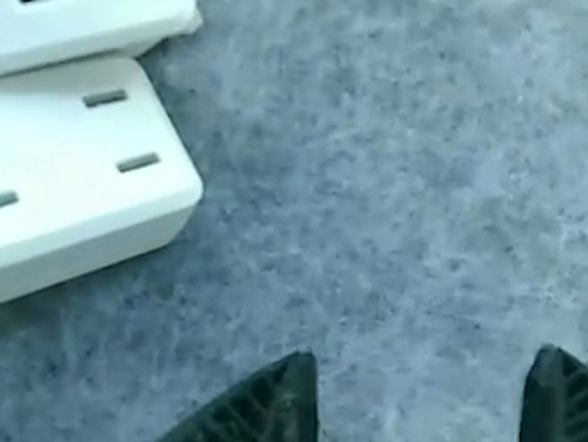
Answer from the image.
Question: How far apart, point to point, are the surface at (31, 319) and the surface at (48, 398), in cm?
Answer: 1.5 cm

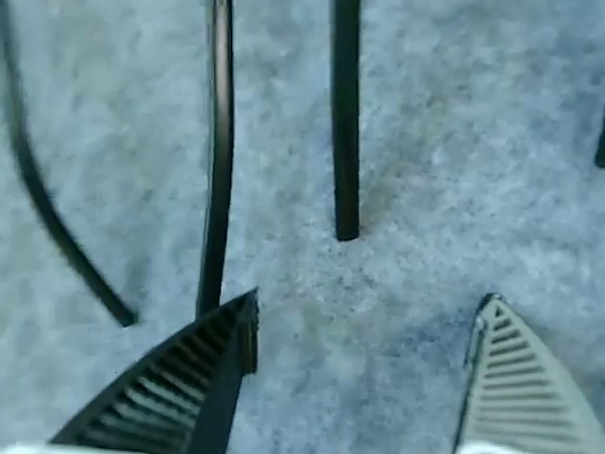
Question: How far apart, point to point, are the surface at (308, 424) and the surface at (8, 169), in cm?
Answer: 11.3 cm

